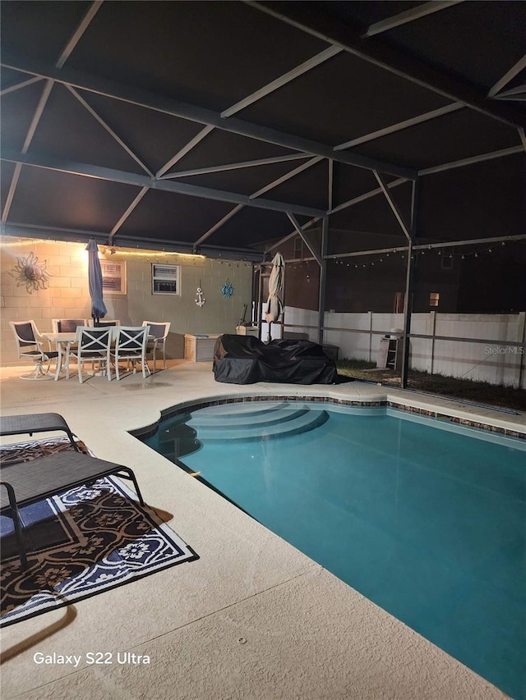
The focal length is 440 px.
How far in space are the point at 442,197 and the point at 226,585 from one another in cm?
695

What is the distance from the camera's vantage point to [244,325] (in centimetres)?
1148

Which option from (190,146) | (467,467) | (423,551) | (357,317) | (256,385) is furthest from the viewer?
(357,317)

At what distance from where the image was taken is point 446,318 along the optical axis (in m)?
9.78

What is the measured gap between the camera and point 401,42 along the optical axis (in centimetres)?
347

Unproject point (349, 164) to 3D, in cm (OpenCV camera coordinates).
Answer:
(132, -283, 670)

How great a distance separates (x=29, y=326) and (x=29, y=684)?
7365mm

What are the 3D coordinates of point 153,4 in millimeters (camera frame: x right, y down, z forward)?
(-766, -2414, 3068)

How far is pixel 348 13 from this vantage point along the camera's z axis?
3.13m

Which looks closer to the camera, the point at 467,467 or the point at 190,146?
the point at 467,467

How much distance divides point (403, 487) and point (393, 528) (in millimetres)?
828

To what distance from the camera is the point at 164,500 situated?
2805 millimetres

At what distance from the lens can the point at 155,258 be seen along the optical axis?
402 inches

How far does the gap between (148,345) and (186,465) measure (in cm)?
460

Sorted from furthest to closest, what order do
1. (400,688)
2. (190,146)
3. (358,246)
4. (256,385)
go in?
(358,246) → (256,385) → (190,146) → (400,688)

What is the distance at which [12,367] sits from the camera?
8516 millimetres

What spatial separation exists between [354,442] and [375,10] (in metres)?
4.18

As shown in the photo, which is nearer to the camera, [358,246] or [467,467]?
[467,467]

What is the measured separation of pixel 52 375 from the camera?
753cm

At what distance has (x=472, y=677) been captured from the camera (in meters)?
1.53

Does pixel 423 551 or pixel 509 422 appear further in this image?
pixel 509 422

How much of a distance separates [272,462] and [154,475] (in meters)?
1.70

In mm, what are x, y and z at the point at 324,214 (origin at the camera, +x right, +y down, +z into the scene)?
(1269, -2812, 9117)
